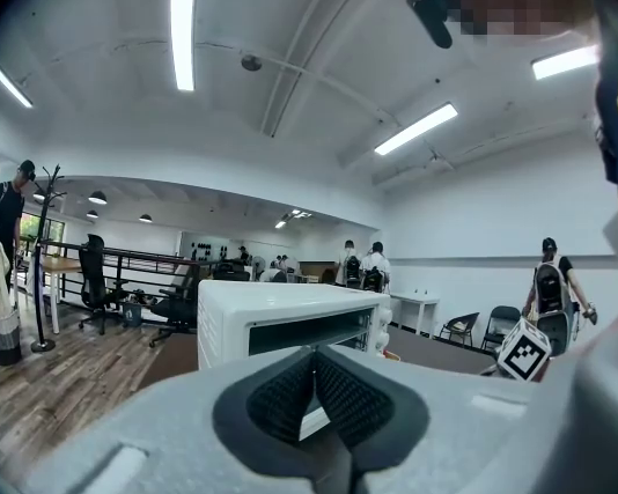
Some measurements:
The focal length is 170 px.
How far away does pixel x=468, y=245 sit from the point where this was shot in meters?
2.23 meters
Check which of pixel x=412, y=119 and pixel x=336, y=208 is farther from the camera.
pixel x=336, y=208
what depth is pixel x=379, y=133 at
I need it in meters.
2.56 meters
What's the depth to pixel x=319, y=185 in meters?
3.32 meters
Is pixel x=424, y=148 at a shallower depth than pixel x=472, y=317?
no
